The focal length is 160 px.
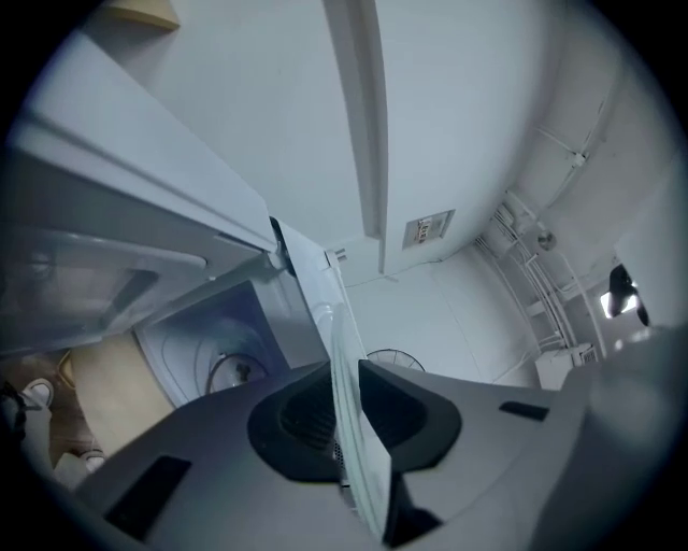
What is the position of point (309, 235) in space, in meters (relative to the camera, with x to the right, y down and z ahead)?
(-0.331, -0.369, 1.358)

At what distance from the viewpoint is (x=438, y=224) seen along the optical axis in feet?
5.018

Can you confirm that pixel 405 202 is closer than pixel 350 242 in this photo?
Yes

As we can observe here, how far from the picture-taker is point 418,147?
775mm

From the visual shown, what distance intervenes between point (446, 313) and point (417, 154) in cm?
171.9

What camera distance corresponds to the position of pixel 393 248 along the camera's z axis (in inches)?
63.87

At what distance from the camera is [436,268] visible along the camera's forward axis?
204.3 centimetres

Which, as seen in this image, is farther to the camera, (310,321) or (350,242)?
(350,242)

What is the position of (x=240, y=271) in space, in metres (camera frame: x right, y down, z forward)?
(-0.076, -0.004, 0.103)

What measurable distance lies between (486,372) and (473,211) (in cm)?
184.6

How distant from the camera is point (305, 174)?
0.903 metres

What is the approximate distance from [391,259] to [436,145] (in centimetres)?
121.1

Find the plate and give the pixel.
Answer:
[340, 345]

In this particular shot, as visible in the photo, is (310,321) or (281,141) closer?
(310,321)

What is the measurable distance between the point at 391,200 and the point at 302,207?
650 mm

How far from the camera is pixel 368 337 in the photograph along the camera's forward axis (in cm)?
177.7

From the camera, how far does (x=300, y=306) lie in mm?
115

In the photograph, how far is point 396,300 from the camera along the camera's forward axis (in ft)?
6.310
